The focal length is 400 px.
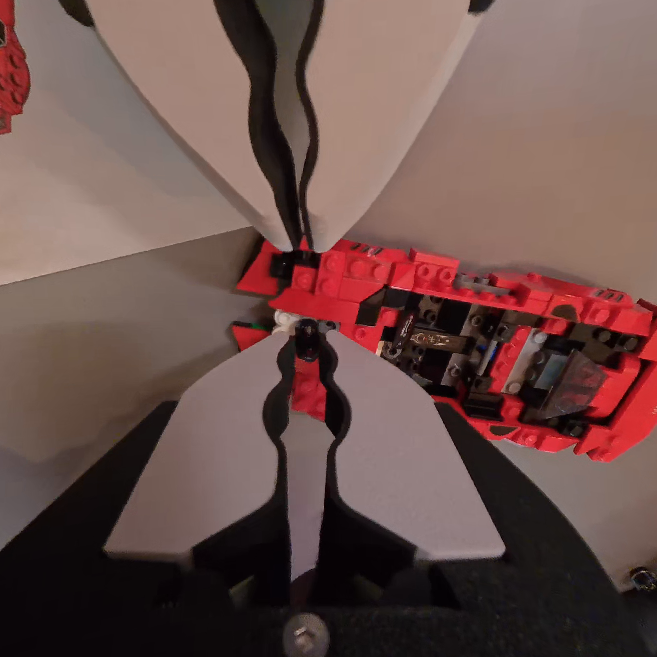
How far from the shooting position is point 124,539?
0.200 feet

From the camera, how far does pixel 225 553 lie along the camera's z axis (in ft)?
0.21

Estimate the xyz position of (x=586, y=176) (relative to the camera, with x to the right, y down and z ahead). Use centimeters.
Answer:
(9.2, -5.3, 15.4)

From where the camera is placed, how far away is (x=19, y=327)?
158 mm

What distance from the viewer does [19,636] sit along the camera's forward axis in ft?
0.16

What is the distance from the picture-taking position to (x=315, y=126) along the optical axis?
0.08 m

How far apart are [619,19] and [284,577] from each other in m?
0.29

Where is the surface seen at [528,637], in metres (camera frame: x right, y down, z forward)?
(0.026, 0.041, 0.051)

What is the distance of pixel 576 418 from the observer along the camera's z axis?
0.17 metres

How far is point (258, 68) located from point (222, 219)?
8.0 centimetres

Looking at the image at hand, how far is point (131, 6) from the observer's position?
0.07m

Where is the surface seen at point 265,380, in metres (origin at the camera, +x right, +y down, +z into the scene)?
(-0.016, 0.014, 0.100)

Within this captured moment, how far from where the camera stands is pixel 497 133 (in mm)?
146

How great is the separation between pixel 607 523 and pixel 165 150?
0.978 ft

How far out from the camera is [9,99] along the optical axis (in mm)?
129

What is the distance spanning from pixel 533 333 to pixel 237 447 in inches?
5.17

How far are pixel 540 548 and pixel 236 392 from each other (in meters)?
0.07
